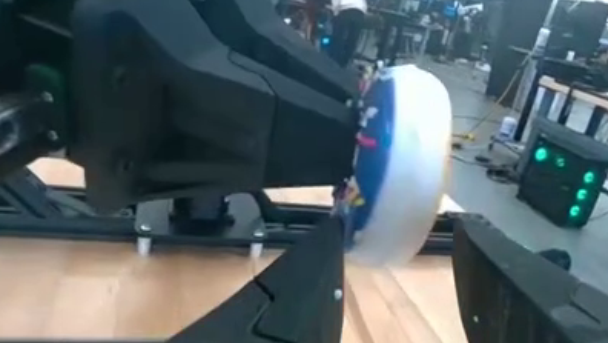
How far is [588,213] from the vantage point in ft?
9.861

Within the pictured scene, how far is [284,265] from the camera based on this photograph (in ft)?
0.264

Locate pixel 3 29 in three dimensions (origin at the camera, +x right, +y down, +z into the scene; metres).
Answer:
(-0.075, -0.035, 0.129)

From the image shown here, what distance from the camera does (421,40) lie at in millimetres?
4906

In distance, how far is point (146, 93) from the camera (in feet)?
0.415

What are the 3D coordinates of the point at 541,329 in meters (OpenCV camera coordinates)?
(0.032, 0.021, 0.066)

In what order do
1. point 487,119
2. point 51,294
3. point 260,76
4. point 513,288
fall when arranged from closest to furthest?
point 513,288
point 260,76
point 51,294
point 487,119

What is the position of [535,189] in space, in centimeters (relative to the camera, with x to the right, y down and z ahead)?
(154.0, 12.2, 321.9)

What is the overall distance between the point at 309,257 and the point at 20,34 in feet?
0.310

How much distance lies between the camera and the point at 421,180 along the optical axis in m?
0.105

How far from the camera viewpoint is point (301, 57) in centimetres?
14.5

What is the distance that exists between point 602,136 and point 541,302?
3.928 metres

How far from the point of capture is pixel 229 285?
1.508 feet

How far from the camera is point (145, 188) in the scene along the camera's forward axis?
0.144 metres

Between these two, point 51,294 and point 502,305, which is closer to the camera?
point 502,305

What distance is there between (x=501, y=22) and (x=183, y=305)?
460.5 cm

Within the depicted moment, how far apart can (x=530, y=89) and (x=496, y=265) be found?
164.55 inches

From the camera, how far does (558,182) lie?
306.9 cm

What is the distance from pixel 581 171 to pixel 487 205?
23.57 inches

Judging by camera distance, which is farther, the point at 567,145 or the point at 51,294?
the point at 567,145

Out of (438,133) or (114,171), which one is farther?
(114,171)

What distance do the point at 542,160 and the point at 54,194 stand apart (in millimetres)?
3284

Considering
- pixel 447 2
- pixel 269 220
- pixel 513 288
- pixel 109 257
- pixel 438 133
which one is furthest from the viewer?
pixel 447 2
